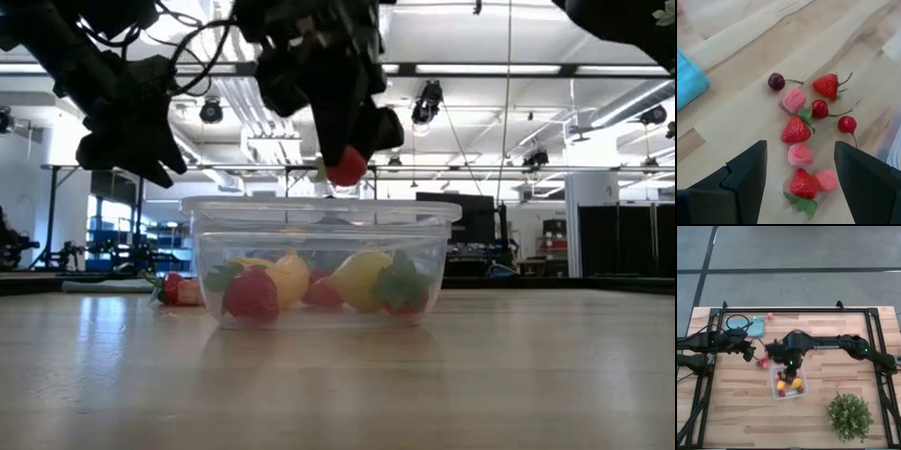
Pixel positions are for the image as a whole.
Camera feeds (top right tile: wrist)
The camera depth at the scattered berries at 797,131 is nine inches.
The distance between the lens and the point at 778,11 is thirteen inches.
In the real scene, the scattered berries at 797,131 and the point at 778,11 are separated by eight inches, point to point.
The point at 717,47 lies at roughly eleven inches from the camera.
Along the camera's viewing axis, the point at 723,17 is twelve inches out.
Depth-wise, of the point at 867,96 and the point at 841,171, the nearer is the point at 841,171.
From the lens, the point at 863,96 is about twelve inches away.
